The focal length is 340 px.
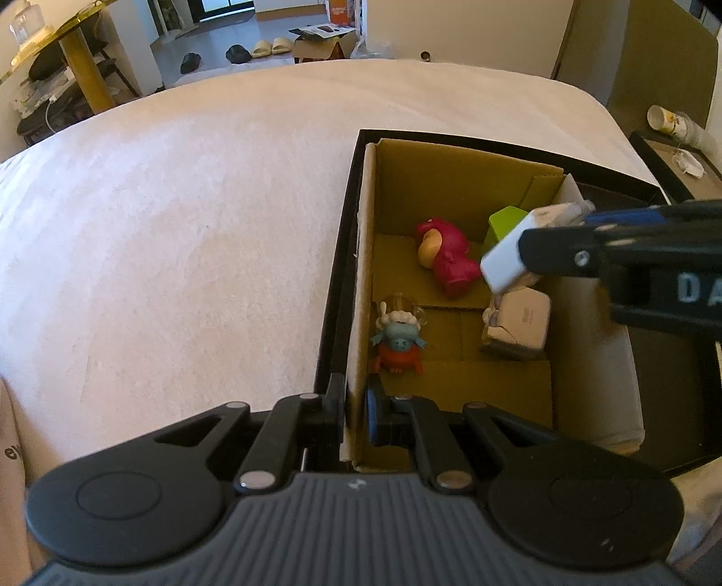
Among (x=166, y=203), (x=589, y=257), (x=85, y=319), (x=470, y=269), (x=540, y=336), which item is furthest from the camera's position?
(x=166, y=203)

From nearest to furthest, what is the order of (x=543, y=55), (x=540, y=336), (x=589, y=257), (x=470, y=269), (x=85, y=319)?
1. (x=589, y=257)
2. (x=540, y=336)
3. (x=470, y=269)
4. (x=85, y=319)
5. (x=543, y=55)

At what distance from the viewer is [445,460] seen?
2.55 inches

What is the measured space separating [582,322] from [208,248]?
30.9 centimetres

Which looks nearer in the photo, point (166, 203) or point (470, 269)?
point (470, 269)

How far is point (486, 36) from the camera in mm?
1024

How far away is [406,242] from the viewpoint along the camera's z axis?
0.269 m

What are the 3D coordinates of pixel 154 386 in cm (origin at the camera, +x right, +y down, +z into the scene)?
(-16.3, 6.7, 22.9)

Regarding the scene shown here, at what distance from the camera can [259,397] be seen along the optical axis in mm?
226

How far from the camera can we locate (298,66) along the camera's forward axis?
456 millimetres

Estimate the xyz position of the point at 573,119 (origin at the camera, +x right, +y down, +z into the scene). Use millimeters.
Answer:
(338, -288, 385)

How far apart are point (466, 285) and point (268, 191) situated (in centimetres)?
21.6

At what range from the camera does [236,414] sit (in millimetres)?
87

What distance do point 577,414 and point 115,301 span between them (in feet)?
1.294

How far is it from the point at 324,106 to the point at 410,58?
1149 millimetres

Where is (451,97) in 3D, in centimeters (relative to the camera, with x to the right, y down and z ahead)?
(13.5, -29.5, 40.2)

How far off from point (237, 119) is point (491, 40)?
133.5 cm

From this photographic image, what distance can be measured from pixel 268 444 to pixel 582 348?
194 mm

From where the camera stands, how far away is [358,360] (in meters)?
0.141

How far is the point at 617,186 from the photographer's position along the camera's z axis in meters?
0.311

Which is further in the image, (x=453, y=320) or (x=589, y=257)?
(x=453, y=320)

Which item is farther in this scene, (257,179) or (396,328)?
(257,179)

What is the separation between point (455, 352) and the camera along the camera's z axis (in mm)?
228
